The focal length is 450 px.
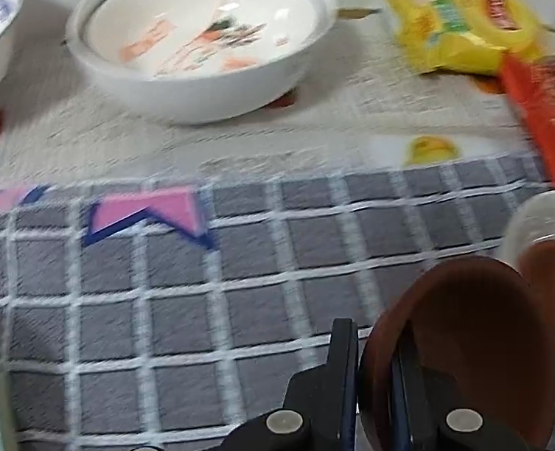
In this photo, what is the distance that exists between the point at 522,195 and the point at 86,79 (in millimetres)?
356

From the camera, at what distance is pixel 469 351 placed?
0.125m

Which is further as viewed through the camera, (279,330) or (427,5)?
(427,5)

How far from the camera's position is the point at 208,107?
0.278m

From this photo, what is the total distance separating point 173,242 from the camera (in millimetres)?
258

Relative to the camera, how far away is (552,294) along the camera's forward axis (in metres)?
0.225

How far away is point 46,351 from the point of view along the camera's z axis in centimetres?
21.9

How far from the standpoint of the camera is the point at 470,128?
33.1 centimetres

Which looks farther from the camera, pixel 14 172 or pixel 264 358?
pixel 14 172

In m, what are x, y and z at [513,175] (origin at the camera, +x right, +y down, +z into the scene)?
(0.171, -0.037, 0.299)

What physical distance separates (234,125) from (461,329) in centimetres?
23.1

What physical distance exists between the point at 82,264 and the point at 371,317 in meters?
0.166

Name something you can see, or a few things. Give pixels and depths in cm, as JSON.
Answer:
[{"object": "large white bowl", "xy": [208, 38], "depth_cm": 36.0}, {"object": "yellow snack bag", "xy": [466, 23], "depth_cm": 33.9}, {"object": "brown bowl", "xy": [488, 355], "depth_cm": 12.3}]

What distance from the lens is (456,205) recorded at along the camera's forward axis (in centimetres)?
28.2

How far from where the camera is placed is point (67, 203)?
257mm

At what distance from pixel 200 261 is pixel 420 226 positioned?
5.29 inches

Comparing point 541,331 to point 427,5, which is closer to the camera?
point 541,331

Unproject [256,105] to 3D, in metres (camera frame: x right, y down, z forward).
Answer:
(-0.016, -0.079, 0.296)
